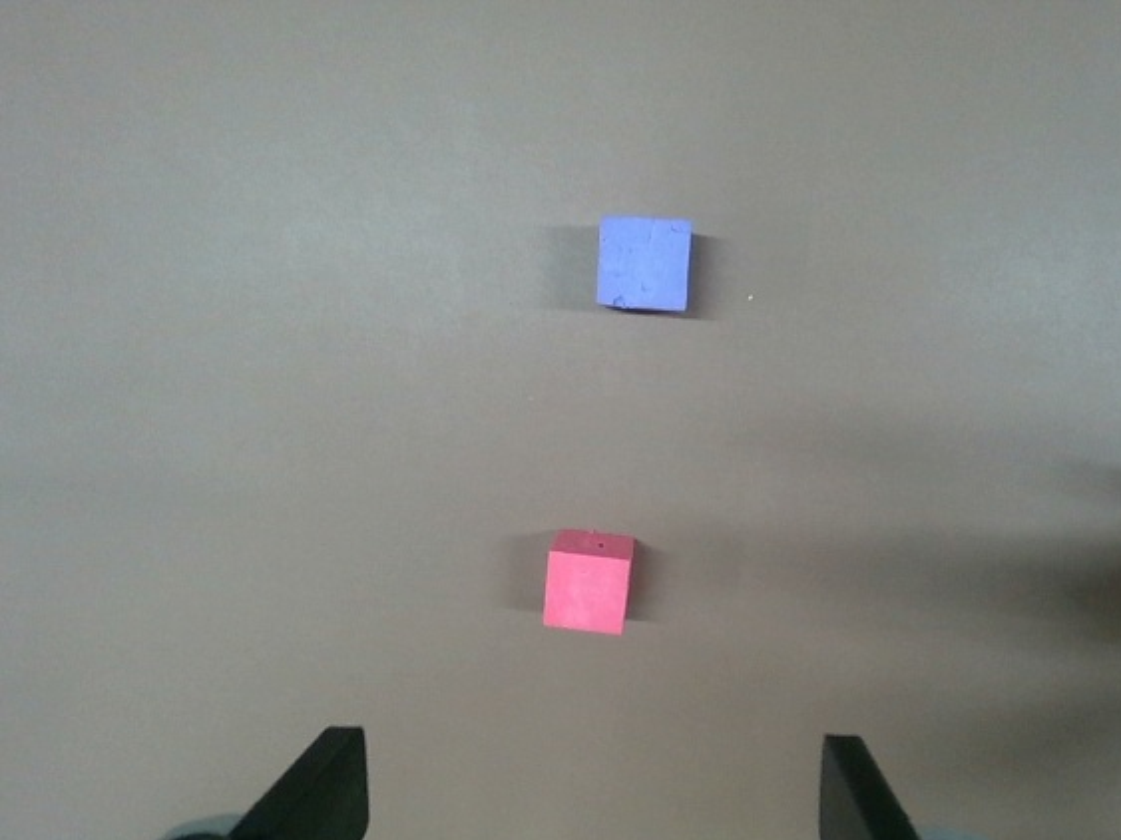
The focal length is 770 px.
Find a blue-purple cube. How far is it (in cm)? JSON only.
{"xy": [646, 263], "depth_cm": 51.9}
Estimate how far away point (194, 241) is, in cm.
58.2
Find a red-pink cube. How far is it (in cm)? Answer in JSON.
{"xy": [590, 582], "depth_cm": 56.9}
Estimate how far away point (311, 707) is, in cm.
66.2
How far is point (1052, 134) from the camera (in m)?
0.549
